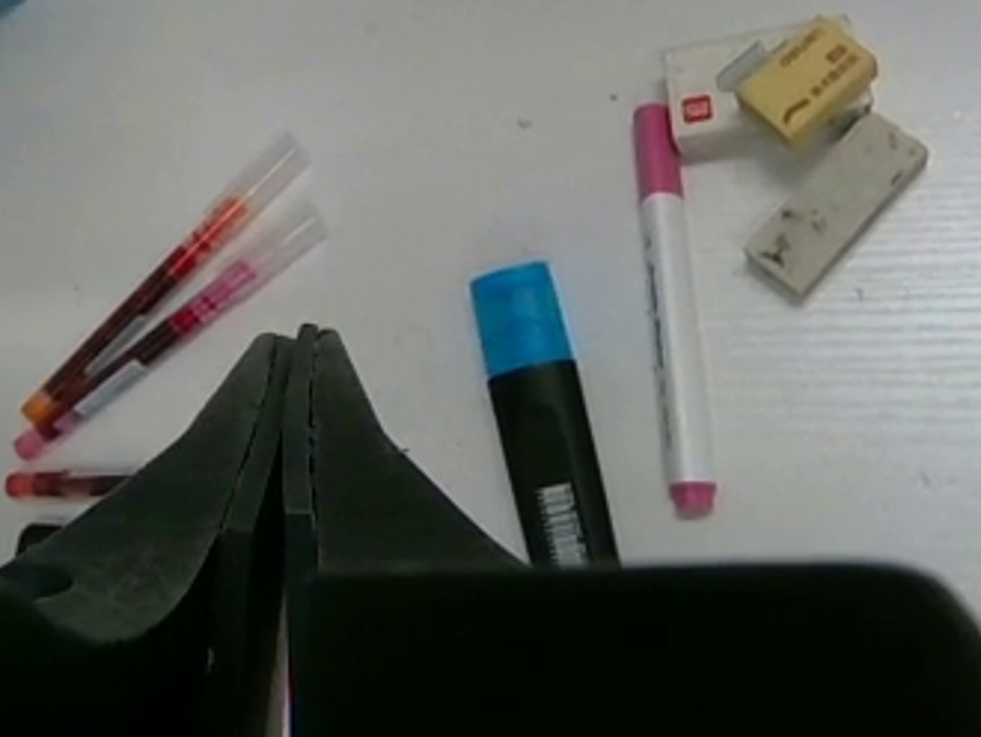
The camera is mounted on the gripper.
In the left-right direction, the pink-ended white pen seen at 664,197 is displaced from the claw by 10.3 cm to the right.
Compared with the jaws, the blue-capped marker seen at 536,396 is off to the right.
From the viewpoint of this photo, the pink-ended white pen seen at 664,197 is 35.3 cm away.
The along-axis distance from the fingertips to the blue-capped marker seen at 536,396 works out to 9.6 cm.
